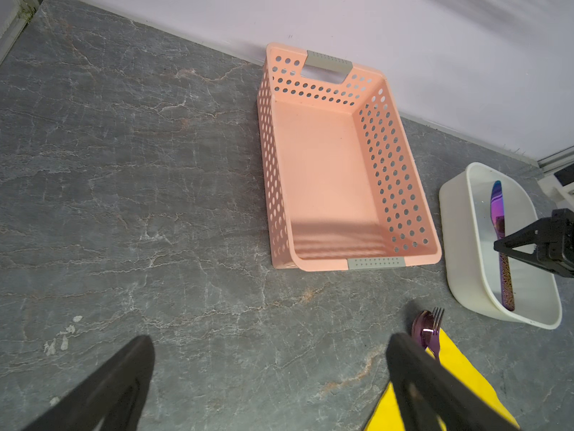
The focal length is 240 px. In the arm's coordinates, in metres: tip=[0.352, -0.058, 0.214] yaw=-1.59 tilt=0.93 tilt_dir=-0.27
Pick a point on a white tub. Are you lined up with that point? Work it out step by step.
White tub: at (473, 267)
Where the gripper would land, going straight down: (205, 336)
Gap right in the image: about 0.378 m
Gap up in the image: about 0.082 m
Image right, in the arm's axes = (cos(yaw), sin(yaw)) = (cos(-1.59), sin(-1.59)) = (-0.019, -1.000)
Image up, in the arm's axes = (-sin(yaw), cos(yaw)) = (1.000, -0.019)
Move = gap right * image right + gap up * image up = 0.378 * (-0.019, -1.000) + 0.082 * (1.000, -0.019) = (0.075, -0.380) m
Target = tip + move = (0.352, -0.058) + (0.075, -0.380) = (0.427, -0.438) m
Distance to move = sqrt(0.075^2 + (-0.380)^2) = 0.387 m
Lined up (within 0.02 m)? 0.387 >= 0.02, so no
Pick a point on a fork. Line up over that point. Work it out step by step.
Fork: at (434, 344)
Where the gripper would land, going straight down: (205, 336)
Gap right in the image: about 0.327 m
Gap up in the image: about -0.016 m
Image right, in the arm's axes = (cos(yaw), sin(yaw)) = (cos(-1.59), sin(-1.59)) = (-0.019, -1.000)
Image up, in the arm's axes = (-sin(yaw), cos(yaw)) = (1.000, -0.019)
Move = gap right * image right + gap up * image up = 0.327 * (-0.019, -1.000) + (-0.016) * (1.000, -0.019) = (-0.022, -0.327) m
Target = tip + move = (0.352, -0.058) + (-0.022, -0.327) = (0.330, -0.385) m
Distance to move = sqrt((-0.022)^2 + (-0.327)^2) = 0.328 m
Lined up before the move (within 0.02 m)? 0.328 >= 0.02, so no
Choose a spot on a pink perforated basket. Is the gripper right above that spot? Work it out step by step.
Pink perforated basket: at (346, 201)
Where the gripper would land, going straight down: (205, 336)
Gap right in the image: about 0.202 m
Gap up in the image: about 0.179 m
Image right, in the arm's axes = (cos(yaw), sin(yaw)) = (cos(-1.59), sin(-1.59)) = (-0.019, -1.000)
Image up, in the arm's axes = (-sin(yaw), cos(yaw)) = (1.000, -0.019)
Move = gap right * image right + gap up * image up = 0.202 * (-0.019, -1.000) + 0.179 * (1.000, -0.019) = (0.175, -0.205) m
Target = tip + move = (0.352, -0.058) + (0.175, -0.205) = (0.527, -0.263) m
Distance to move = sqrt(0.175^2 + (-0.205)^2) = 0.270 m
Lined up (within 0.02 m)? 0.270 >= 0.02, so no
